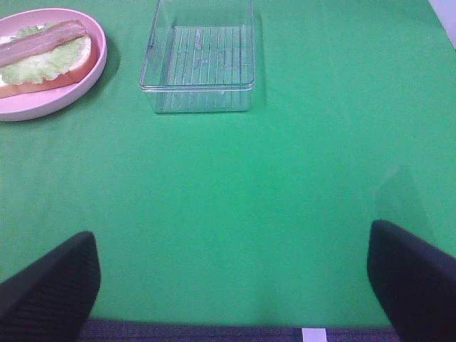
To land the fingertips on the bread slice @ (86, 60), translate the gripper 17 cm to the left, 2 cm up and 38 cm forward.
